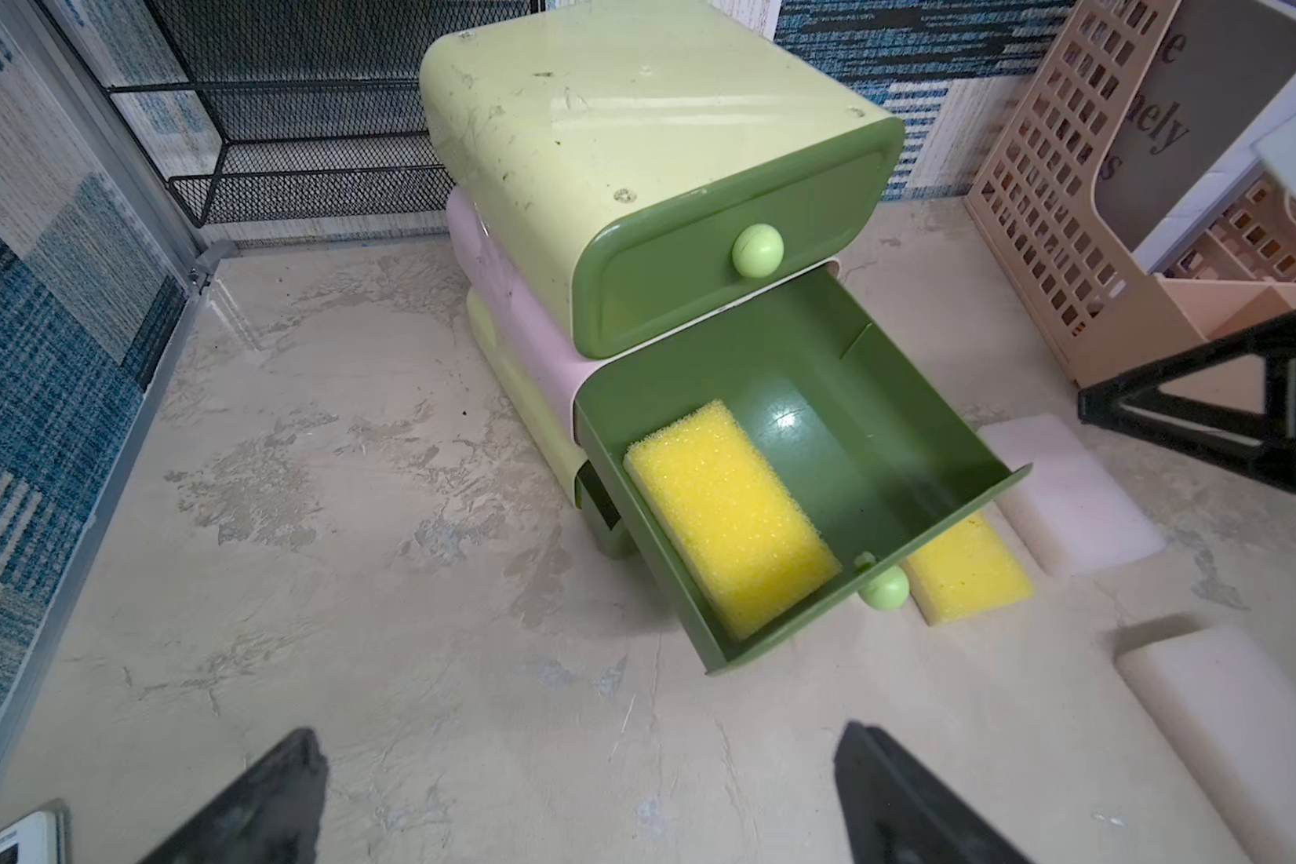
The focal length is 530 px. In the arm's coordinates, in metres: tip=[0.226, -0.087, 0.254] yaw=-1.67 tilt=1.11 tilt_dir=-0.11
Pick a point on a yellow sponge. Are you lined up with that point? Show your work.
Yellow sponge: at (966, 574)
Spot straight below the gripper: (584, 835)
Gap right in the image: about 0.251 m
Gap up in the image: about 0.131 m
Image right, in the arm's axes = (cos(yaw), sin(yaw)) = (cos(-1.67), sin(-1.67)) = (-0.099, -0.995)
Image up, in the arm's axes = (-sin(yaw), cos(yaw)) = (0.995, -0.099)
Move = gap right * image right + gap up * image up = 0.251 * (-0.099, -0.995) + 0.131 * (0.995, -0.099) = (0.105, -0.263) m
Goal = tip + move = (0.226, -0.087) + (0.105, -0.263) = (0.331, -0.350) m
Distance to move = sqrt(0.105^2 + (-0.263)^2) = 0.283 m
Lined up (within 0.02 m)? 0.283 >= 0.02, so no
